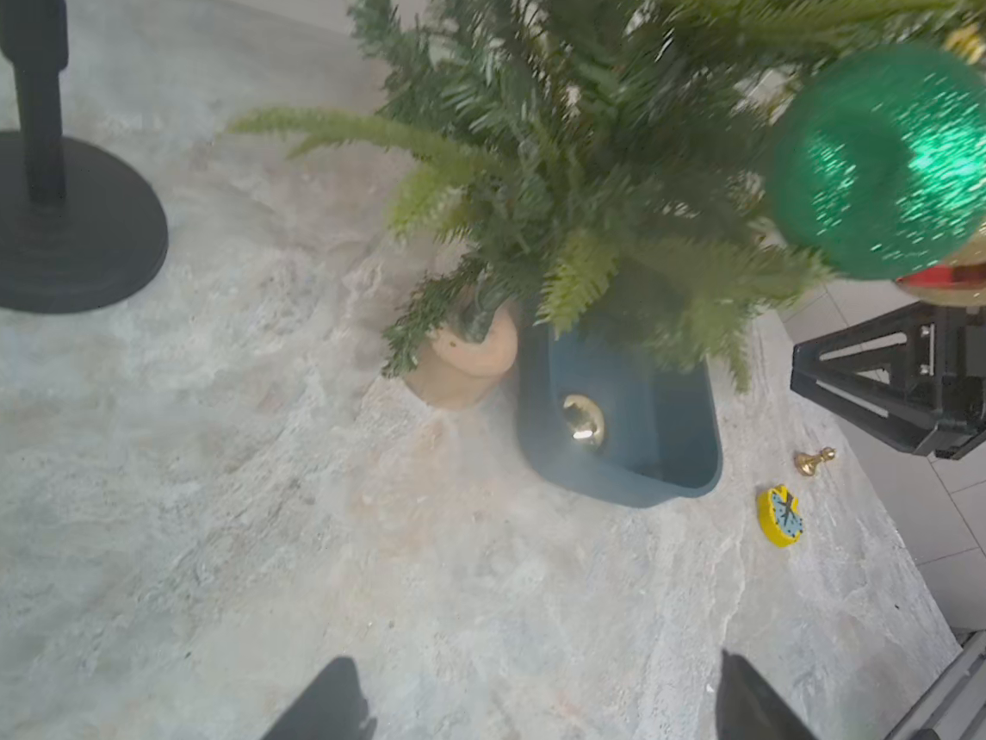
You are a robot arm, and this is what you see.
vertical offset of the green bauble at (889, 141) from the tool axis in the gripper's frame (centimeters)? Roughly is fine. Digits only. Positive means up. 7
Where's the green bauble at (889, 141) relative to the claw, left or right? right
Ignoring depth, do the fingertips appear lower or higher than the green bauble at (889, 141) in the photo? lower
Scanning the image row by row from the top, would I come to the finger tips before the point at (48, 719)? yes
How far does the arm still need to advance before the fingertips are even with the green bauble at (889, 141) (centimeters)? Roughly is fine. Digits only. 8
